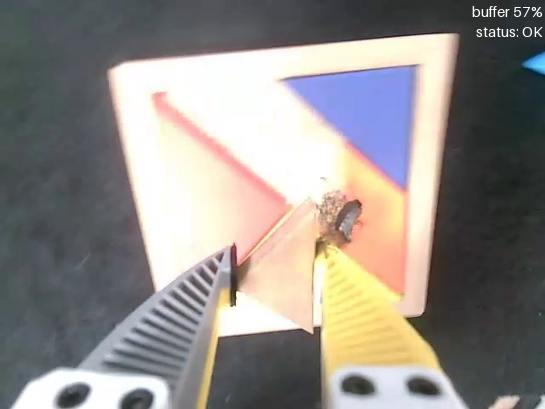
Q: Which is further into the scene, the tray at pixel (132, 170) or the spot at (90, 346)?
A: the spot at (90, 346)
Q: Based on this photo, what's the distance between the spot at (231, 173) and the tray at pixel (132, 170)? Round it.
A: 4cm
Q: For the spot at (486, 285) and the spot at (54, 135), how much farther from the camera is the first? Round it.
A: 3cm
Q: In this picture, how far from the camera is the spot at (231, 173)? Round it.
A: 16cm
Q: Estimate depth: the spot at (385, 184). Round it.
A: 16cm
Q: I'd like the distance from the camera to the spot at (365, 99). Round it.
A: 14cm
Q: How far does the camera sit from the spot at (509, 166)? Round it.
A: 15cm
